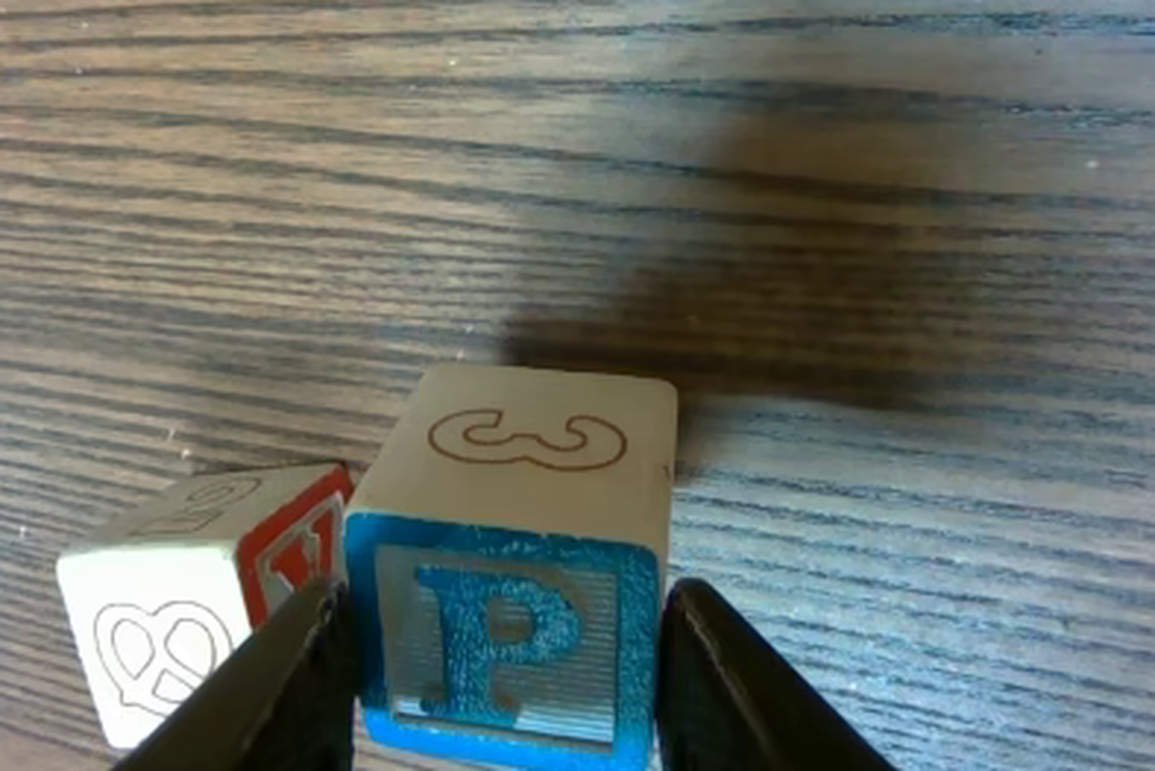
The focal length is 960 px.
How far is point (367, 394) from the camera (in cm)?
14.2
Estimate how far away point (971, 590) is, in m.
0.118
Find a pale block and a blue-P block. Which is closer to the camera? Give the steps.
Pale block: pixel (183, 573), depth ≈ 12.1 cm
Blue-P block: pixel (508, 611), depth ≈ 9.0 cm
Comparison: 9.0 < 12.1
Answer: blue-P block
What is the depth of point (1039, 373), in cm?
11.0
